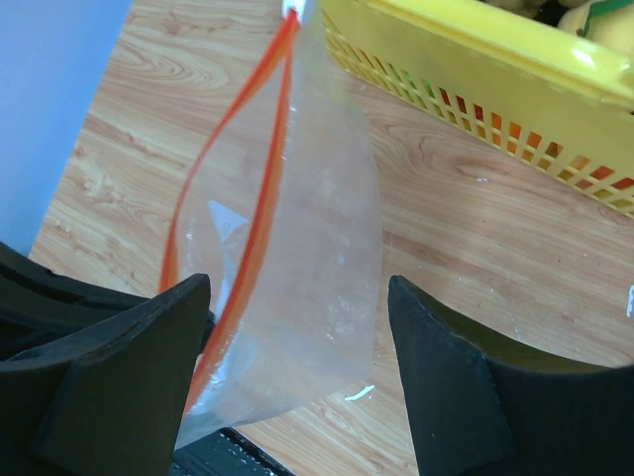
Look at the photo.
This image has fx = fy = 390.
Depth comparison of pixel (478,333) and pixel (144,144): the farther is pixel (144,144).
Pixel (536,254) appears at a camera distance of 13.6 in.
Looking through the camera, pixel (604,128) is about 7.7 in away.
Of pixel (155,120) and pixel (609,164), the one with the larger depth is pixel (155,120).
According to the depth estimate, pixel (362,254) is 15.9 in from the camera.
